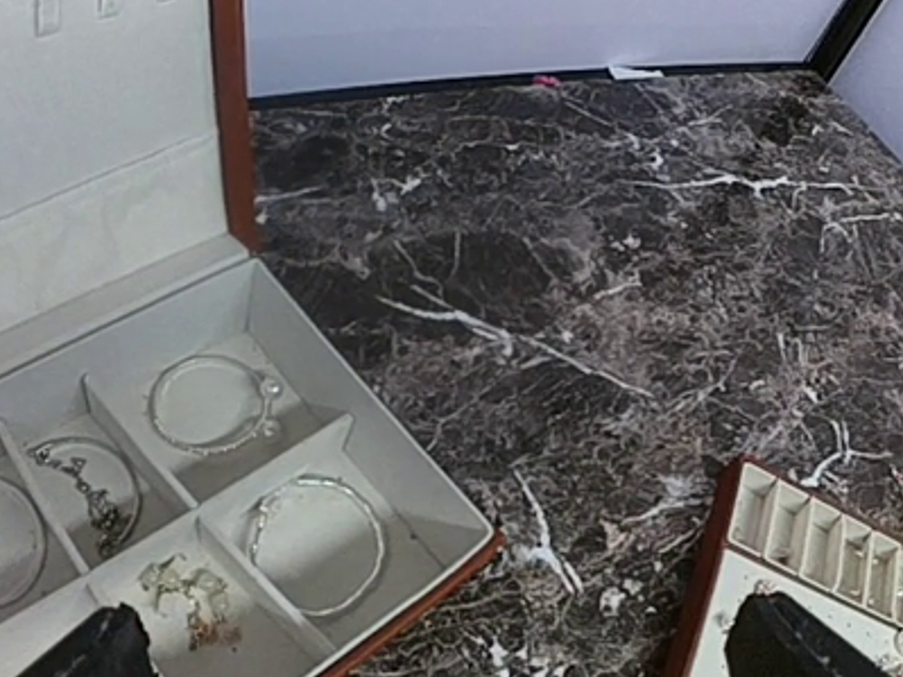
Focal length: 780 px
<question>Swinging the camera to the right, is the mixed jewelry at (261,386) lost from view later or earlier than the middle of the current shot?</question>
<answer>earlier</answer>
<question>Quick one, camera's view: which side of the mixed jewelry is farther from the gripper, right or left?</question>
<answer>left</answer>
